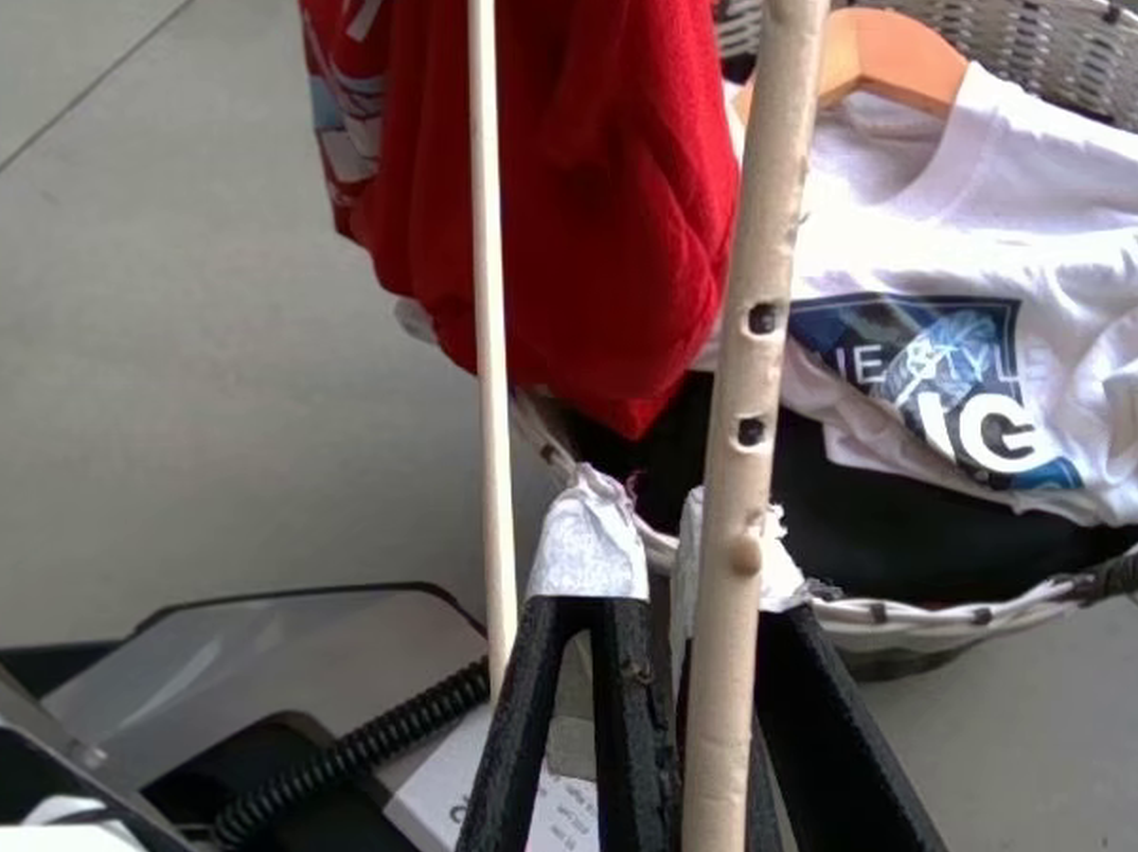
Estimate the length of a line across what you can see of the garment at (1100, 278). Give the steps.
True size ≈ 18.0 cm
Opposite edges: (1053, 512), (1130, 136)
Size in pixels = √((1130 − 1053)² + (512 − 136)²) = 384 px
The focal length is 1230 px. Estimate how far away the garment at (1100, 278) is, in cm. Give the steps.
Distance = focal length × true size / size in pixels = 1230 × 18.0 / 384 = 57.7 cm
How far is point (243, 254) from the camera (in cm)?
97.8
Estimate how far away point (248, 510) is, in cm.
92.7
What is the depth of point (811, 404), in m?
0.57
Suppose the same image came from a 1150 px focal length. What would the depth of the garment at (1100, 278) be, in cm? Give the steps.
Distance = focal length × true size / size in pixels = 1150 × 18.0 / 384 = 53.9 cm
